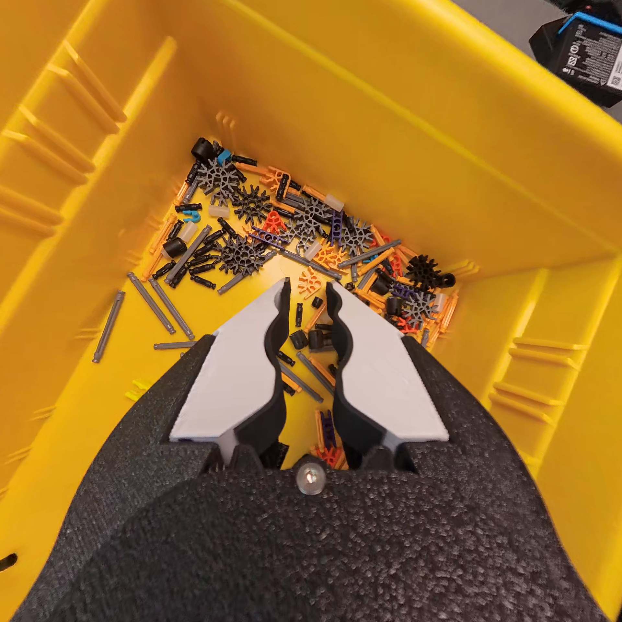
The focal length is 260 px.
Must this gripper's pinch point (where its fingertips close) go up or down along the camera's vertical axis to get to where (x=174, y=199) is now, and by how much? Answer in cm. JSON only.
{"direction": "up", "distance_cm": 5.1}

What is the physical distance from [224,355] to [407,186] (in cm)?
10.9

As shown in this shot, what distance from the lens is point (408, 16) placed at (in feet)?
0.224

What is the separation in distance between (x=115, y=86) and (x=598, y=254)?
0.198 metres

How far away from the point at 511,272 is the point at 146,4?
0.195 m

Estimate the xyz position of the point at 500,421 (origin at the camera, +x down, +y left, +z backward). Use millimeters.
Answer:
(49, -83, -114)

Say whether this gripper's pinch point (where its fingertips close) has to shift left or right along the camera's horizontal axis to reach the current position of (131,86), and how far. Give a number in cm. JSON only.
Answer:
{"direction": "left", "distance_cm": 7.0}

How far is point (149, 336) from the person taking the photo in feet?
0.490

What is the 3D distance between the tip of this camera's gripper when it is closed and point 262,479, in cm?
11.2

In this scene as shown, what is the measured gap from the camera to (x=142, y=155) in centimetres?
11.8

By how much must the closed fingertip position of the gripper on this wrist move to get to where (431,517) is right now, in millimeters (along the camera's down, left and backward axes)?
(51, -21, 106)

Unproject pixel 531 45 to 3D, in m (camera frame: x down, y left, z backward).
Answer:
(-0.189, -0.157, -0.186)

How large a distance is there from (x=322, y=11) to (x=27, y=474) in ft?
0.798

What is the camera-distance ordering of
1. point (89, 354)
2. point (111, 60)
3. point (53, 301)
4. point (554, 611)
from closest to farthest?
point (554, 611)
point (111, 60)
point (53, 301)
point (89, 354)

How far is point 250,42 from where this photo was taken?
9.4cm

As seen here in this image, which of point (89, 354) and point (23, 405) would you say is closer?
point (23, 405)

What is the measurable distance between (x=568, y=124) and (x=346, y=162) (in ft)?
0.259

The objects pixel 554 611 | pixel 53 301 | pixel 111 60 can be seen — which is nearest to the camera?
pixel 554 611

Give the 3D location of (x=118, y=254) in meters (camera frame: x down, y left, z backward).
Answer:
(-0.029, 0.099, -0.134)

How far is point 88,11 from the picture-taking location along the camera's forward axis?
7.8 cm

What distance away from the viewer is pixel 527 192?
0.097 meters

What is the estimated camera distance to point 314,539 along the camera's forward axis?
0.044 meters

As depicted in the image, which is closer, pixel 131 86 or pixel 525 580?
pixel 525 580

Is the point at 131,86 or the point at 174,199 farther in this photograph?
the point at 174,199

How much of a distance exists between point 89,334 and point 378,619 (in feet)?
0.555

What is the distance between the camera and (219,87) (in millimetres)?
119

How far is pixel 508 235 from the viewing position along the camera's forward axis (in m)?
0.120
